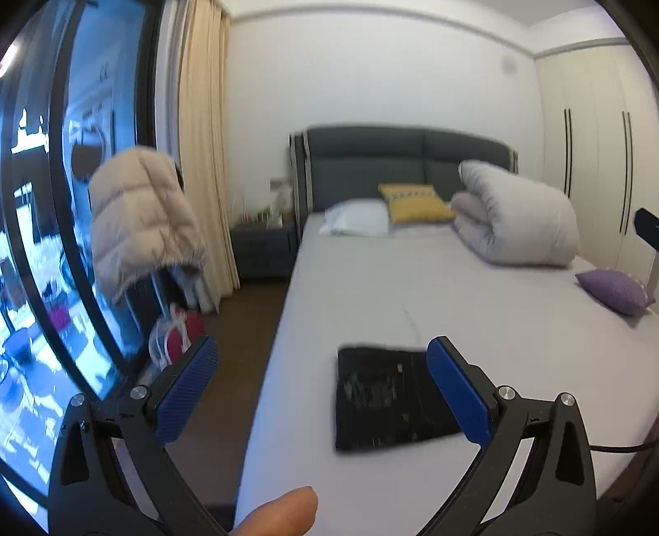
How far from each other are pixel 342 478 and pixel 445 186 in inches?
71.75

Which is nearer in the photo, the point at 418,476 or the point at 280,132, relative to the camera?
the point at 418,476

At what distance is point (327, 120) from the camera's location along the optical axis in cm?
163.1

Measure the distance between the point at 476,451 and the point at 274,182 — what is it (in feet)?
6.518

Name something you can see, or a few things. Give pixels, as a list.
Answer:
- beige puffer jacket (140, 218)
- light grey bed (433, 288)

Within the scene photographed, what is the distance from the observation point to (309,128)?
5.430ft

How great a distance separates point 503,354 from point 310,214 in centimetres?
164.6

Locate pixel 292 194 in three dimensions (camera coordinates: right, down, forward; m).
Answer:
(-0.238, -0.611, 1.904)

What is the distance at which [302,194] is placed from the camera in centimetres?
188.0

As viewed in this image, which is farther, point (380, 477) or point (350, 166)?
point (350, 166)

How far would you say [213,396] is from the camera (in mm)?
1134

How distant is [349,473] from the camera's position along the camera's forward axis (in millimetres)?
341

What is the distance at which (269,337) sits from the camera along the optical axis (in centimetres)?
158.7

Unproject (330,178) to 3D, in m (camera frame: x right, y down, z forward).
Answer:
(0.051, -0.696, 1.776)

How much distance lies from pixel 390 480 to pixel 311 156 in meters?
1.898

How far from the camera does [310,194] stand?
187.2 centimetres

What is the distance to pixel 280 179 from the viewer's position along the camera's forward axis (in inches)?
73.37
